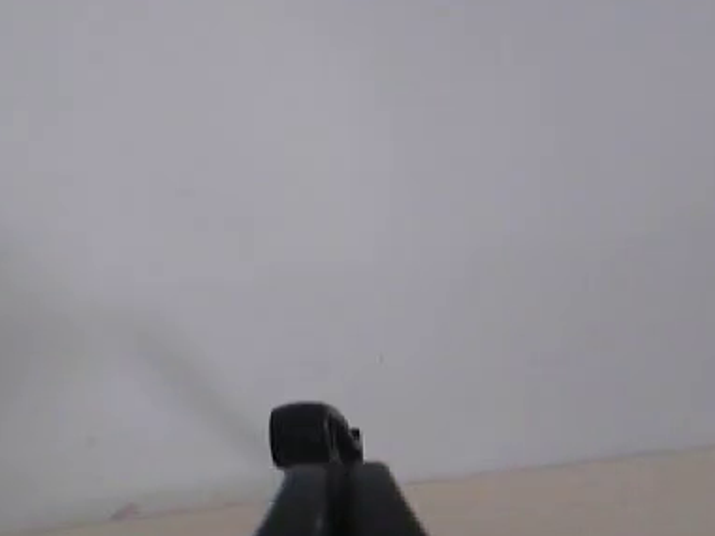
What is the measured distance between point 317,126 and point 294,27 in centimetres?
6.5

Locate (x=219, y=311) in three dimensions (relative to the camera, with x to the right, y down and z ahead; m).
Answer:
(-0.098, 0.031, 0.655)

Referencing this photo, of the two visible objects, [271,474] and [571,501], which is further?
[271,474]

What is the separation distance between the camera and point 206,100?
61.4cm

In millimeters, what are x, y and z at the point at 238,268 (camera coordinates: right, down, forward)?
(-84, 0, 646)

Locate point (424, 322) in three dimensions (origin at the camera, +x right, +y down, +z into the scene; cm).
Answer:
(4.7, 3.9, 65.3)

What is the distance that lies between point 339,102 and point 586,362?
0.823 feet

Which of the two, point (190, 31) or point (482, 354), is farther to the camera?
point (482, 354)

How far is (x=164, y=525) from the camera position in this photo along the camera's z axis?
681 millimetres

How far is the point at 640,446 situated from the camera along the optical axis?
0.674 m

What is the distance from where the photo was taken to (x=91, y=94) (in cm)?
61.6

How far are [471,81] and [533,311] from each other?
0.164 m

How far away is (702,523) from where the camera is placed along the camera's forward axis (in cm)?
57.7

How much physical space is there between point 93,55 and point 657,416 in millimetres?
463

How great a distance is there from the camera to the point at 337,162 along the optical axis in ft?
2.044

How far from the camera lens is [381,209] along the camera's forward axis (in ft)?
2.071

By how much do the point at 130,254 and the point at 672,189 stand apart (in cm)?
37.1

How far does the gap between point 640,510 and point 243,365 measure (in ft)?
0.937

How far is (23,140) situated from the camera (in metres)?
0.625

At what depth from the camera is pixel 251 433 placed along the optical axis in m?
0.681

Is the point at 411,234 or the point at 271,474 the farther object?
the point at 271,474
